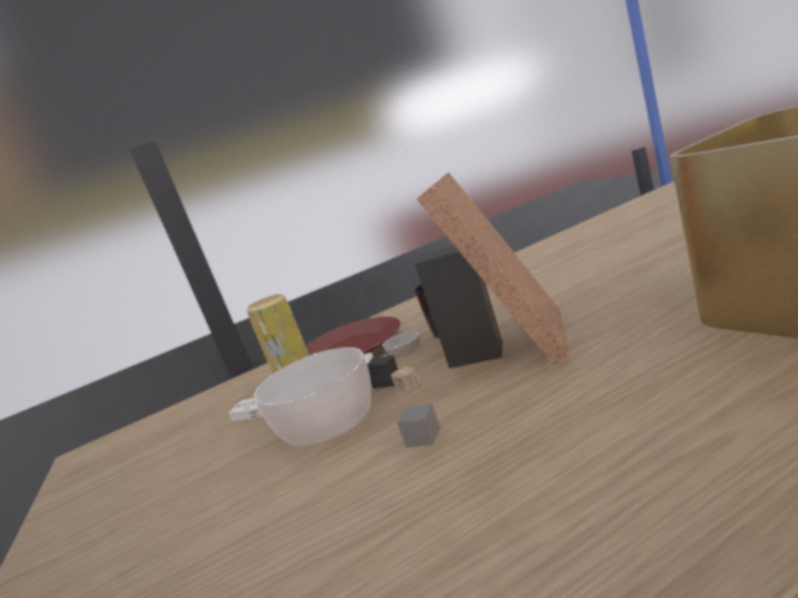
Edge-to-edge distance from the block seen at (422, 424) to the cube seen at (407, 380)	8.7 centimeters
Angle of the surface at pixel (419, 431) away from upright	0 deg
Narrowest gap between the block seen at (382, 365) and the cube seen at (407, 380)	1.3 centimeters
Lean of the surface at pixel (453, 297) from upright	0 deg
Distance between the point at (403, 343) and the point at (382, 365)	13.1 centimeters
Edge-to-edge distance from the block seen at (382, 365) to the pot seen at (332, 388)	0.7 centimeters
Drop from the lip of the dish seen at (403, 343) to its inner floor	1.3 centimeters
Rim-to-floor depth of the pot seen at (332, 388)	5.6 centimeters
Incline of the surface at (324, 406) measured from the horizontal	85 deg
